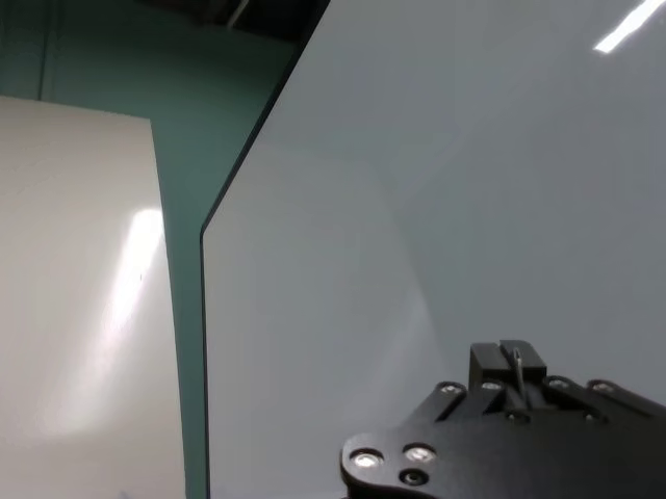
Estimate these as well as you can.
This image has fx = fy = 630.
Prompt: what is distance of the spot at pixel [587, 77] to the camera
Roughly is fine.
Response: 30 centimeters

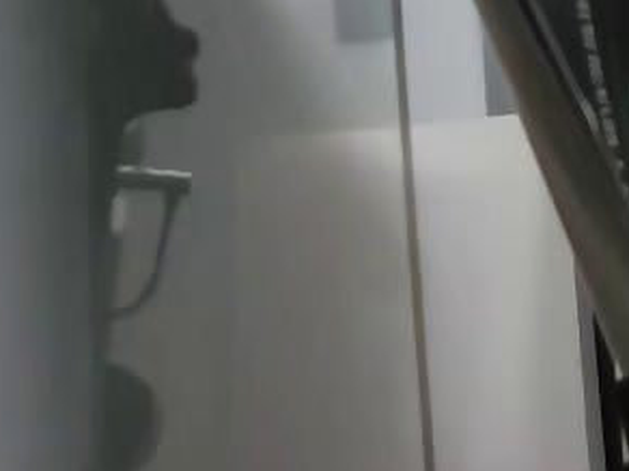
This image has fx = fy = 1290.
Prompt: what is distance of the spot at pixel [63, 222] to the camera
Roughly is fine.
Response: 20 centimeters

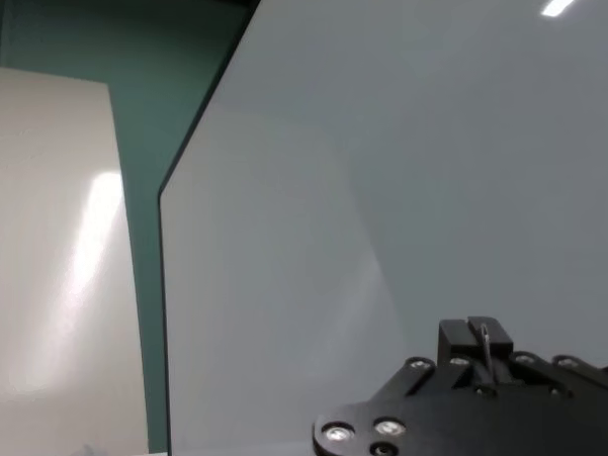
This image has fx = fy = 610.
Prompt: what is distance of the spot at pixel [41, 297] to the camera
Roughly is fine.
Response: 129 centimeters

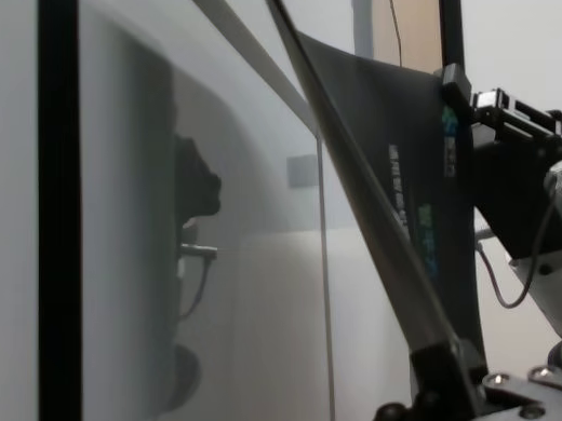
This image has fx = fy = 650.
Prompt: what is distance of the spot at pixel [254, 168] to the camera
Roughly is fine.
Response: 31 centimeters

